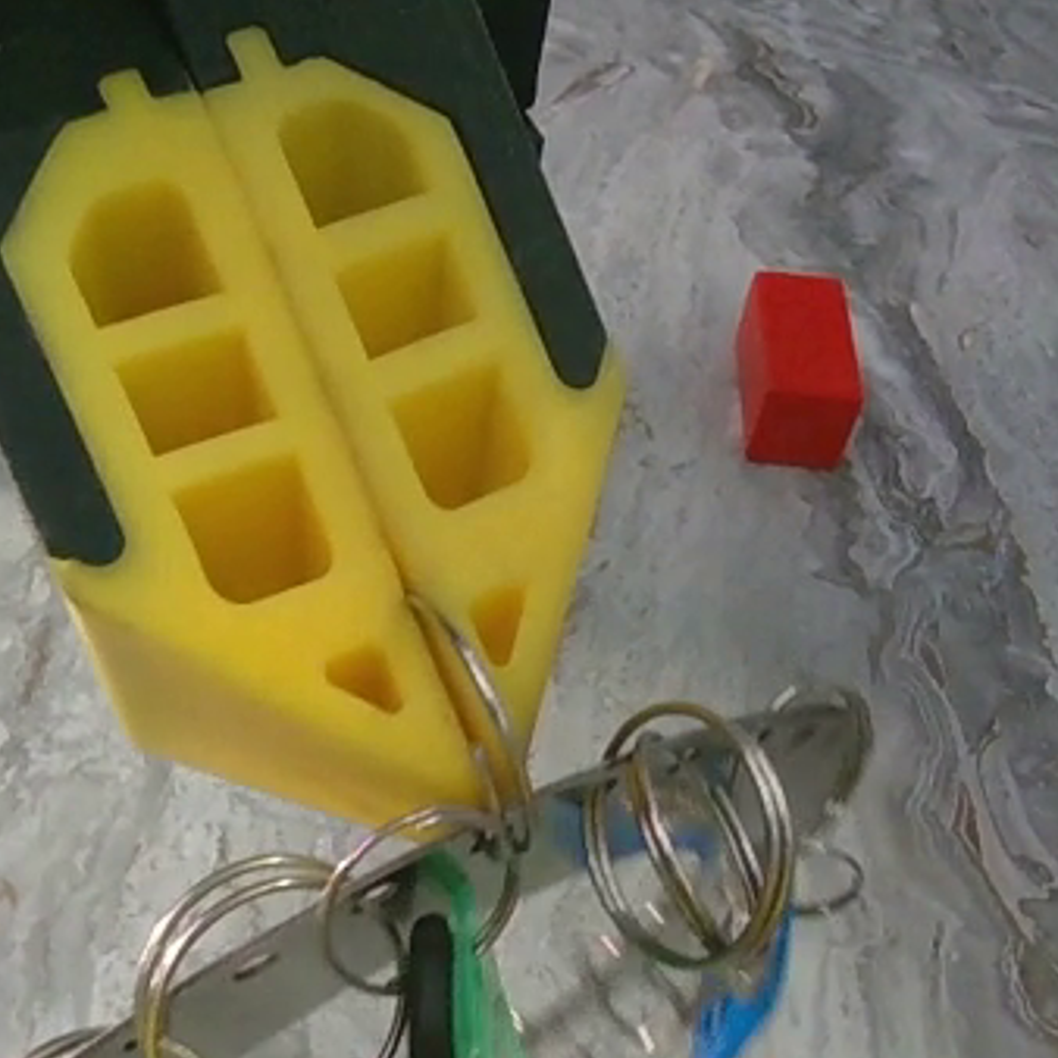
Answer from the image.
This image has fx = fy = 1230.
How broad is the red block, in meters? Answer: Looks like 0.036 m.
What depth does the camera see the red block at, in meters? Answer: Around 0.370 m.
